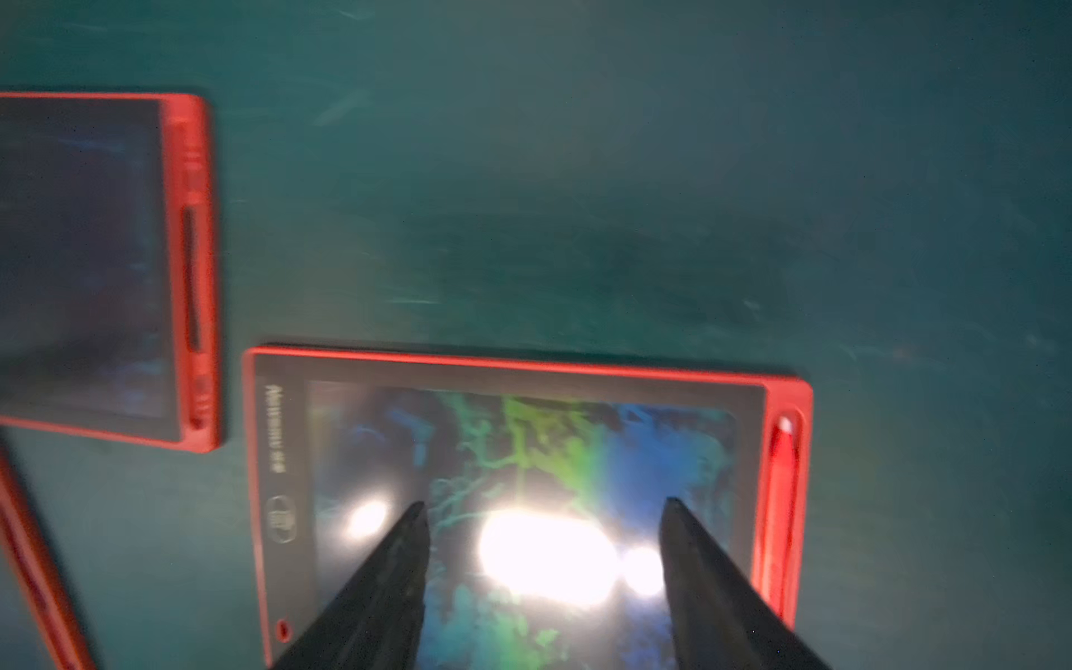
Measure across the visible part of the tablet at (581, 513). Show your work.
True size ≈ 23.2 cm
Opposite edges: (252, 504), (803, 520)
Size in pixels = √((803 − 252)² + (520 − 504)²) = 551 px
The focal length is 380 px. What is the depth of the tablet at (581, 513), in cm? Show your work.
Distance from the camera = focal length × true size ÷ size in pixels = 380 × 23.2 ÷ 551 = 16.0 cm
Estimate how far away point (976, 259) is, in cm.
12.5
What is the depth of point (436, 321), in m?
0.15
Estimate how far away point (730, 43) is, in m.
0.13
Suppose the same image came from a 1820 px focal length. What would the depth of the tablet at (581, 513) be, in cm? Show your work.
Distance from the camera = focal length × true size ÷ size in pixels = 1820 × 23.2 ÷ 551 = 76.6 cm
